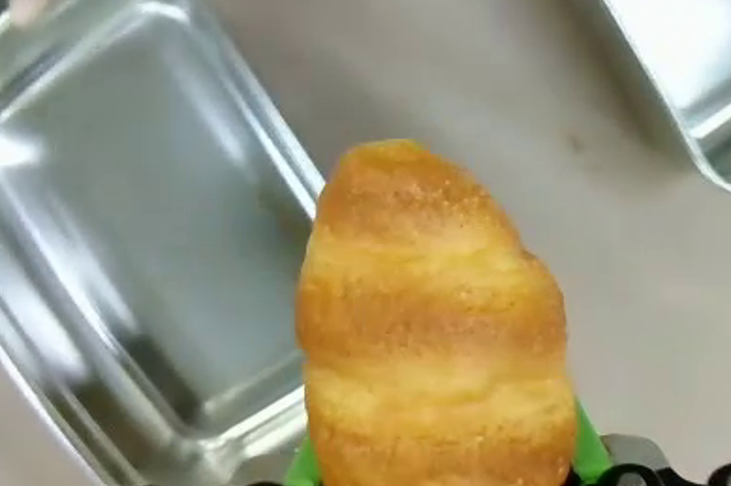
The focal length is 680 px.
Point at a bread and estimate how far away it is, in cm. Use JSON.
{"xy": [436, 364], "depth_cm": 10.0}
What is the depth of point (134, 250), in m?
0.256
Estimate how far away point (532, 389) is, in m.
0.104
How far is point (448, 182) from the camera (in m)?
0.111
